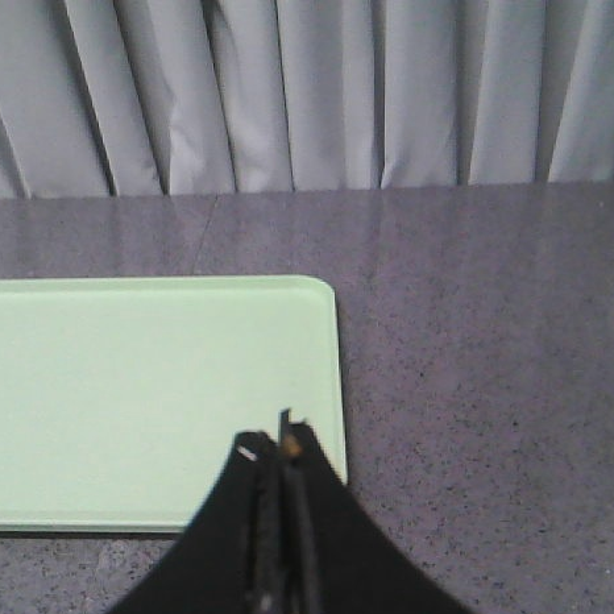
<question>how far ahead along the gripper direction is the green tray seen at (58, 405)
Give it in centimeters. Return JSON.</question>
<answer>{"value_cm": 28.2}</answer>
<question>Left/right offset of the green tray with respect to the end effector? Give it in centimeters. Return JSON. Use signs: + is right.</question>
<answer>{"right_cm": -14.1}</answer>
